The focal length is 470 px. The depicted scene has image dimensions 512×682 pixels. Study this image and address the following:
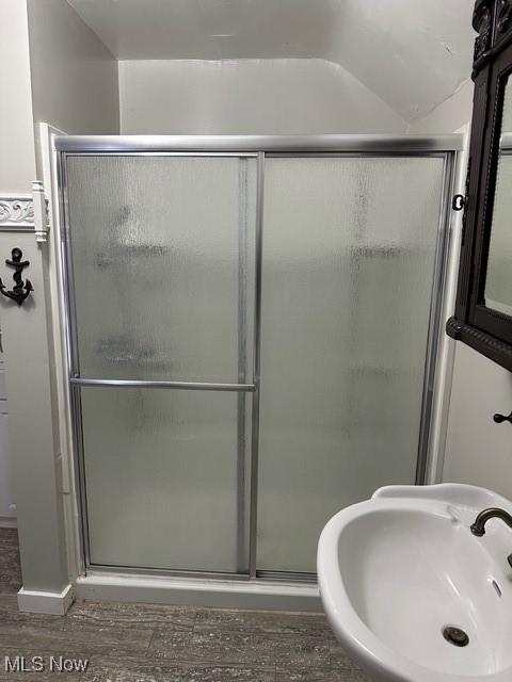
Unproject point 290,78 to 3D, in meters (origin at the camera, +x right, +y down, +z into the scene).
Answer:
(0.17, -1.25, 2.25)

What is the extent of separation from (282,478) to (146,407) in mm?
612

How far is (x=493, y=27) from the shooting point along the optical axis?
104 centimetres

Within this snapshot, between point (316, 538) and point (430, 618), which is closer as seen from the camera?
point (430, 618)

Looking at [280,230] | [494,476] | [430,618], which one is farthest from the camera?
[280,230]

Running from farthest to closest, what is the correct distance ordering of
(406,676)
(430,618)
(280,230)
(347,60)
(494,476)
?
(347,60) → (280,230) → (494,476) → (430,618) → (406,676)

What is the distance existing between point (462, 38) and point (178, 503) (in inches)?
74.6

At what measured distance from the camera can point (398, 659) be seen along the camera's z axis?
0.73 m

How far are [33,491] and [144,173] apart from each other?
50.6 inches

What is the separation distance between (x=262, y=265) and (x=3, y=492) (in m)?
1.80

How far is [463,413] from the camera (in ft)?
5.25

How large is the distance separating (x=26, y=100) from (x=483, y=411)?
1746 mm

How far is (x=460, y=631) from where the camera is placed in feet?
3.12

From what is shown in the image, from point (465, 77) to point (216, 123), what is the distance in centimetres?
120

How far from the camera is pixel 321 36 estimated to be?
1.98 metres

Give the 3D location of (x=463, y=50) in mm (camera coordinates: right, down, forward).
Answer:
(619, -868, 1408)

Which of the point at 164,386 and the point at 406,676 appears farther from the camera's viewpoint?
the point at 164,386

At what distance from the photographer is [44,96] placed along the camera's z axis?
160 cm

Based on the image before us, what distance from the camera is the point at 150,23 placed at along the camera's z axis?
1899 millimetres

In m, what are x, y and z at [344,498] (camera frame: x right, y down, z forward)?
(0.35, 0.63, 1.89)

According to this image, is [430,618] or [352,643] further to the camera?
[430,618]

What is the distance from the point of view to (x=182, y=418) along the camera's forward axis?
6.15 ft

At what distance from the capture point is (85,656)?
1690 mm
